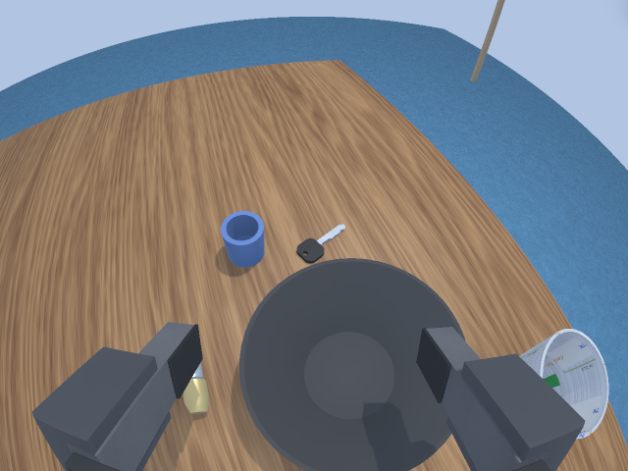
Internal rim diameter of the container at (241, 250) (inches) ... 0.9
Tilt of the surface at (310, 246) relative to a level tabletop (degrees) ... 1
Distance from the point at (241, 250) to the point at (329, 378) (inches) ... 4.1
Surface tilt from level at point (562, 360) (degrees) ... 87
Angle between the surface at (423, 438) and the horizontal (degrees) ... 49
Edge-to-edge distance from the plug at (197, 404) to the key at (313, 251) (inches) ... 4.3
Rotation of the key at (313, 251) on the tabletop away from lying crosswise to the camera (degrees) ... 43
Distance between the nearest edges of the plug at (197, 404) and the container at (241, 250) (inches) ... 3.1
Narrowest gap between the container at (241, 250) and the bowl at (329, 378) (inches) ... 1.6
